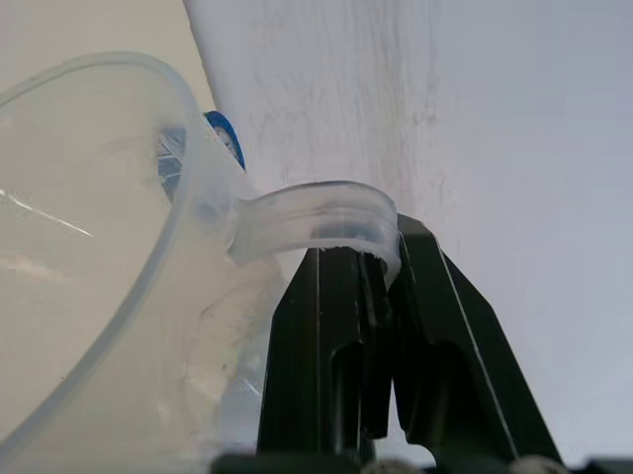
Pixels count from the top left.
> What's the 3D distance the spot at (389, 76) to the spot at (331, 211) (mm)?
537
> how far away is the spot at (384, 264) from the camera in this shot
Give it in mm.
71
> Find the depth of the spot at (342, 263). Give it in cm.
6.8
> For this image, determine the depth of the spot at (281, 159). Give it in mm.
630
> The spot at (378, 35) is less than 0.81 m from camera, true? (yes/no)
yes
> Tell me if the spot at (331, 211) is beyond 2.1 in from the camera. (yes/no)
yes
